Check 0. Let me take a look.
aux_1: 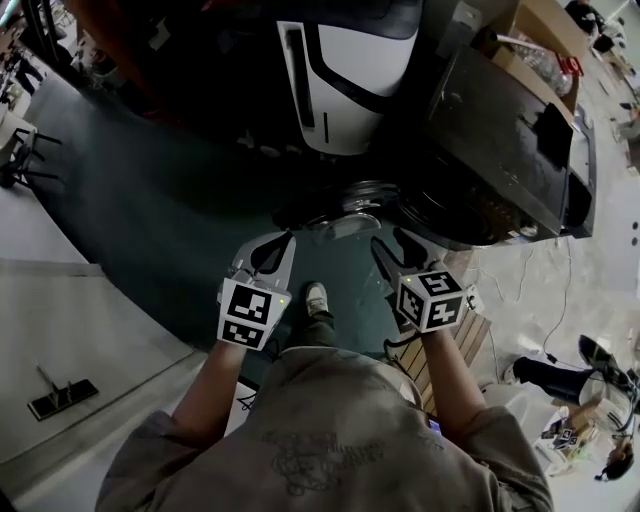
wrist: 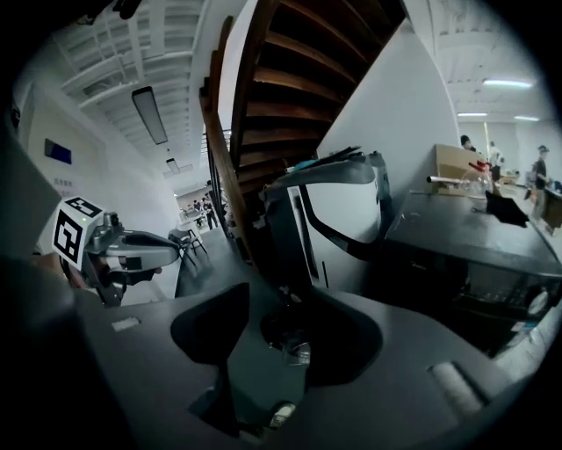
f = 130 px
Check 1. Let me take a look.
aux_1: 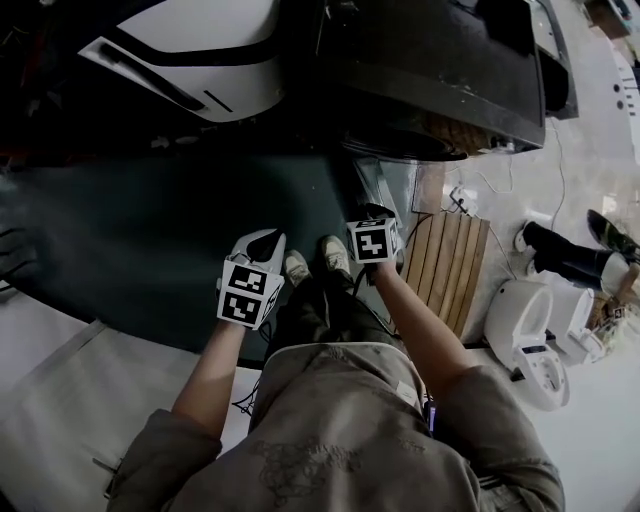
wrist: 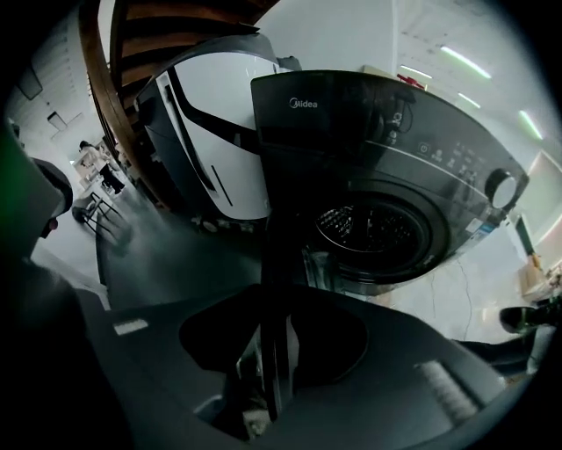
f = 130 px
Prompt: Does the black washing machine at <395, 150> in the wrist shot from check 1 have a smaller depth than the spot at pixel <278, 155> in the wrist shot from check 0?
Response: yep

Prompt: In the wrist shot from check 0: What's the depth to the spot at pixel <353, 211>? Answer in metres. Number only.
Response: 0.53

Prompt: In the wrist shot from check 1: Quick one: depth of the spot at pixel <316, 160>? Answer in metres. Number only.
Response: 0.22

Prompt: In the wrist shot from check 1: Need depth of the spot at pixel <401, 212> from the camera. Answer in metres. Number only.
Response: 0.21

